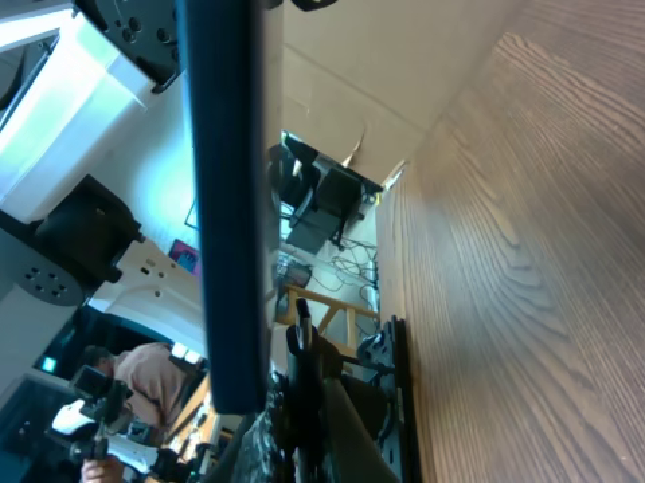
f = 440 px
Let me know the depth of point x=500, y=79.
The z-distance from the camera to point x=500, y=79 is 666 millimetres.

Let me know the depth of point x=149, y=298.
The z-distance from the camera to point x=149, y=298 is 376 millimetres.

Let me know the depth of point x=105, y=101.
The z-distance from the camera to point x=105, y=101 is 242 millimetres.

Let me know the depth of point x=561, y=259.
The z-distance from the camera to point x=561, y=259 is 393 millimetres.

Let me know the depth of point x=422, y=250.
The z-distance from the camera to point x=422, y=250 is 656 millimetres.

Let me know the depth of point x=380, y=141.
The z-distance from the camera to point x=380, y=141 is 895 millimetres.

